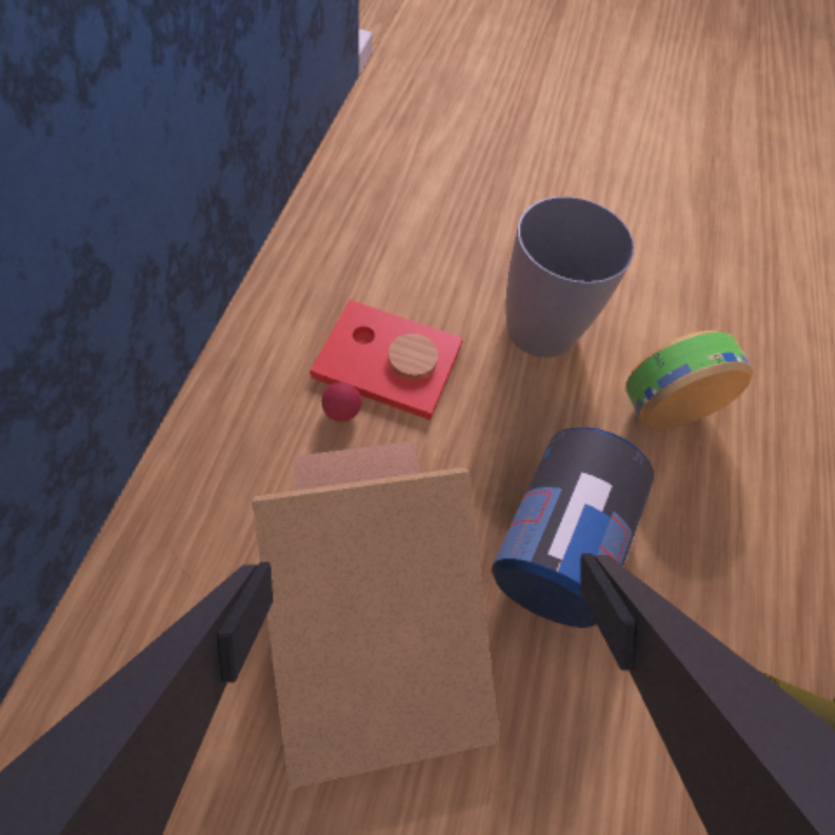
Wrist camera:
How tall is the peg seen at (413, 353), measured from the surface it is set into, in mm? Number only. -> 8
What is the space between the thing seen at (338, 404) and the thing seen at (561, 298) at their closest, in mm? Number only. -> 134
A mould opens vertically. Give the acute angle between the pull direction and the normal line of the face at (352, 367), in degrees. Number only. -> 0
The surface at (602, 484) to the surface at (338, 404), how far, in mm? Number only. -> 190
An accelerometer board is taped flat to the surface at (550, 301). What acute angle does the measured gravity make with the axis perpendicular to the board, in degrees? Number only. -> 87
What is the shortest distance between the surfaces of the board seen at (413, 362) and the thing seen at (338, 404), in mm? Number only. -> 5
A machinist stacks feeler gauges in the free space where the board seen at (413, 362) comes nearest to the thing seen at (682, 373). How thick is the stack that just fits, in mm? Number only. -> 131
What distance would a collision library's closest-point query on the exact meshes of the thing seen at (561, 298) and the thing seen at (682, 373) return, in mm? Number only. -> 47
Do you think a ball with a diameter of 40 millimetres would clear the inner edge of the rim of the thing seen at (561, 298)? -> yes
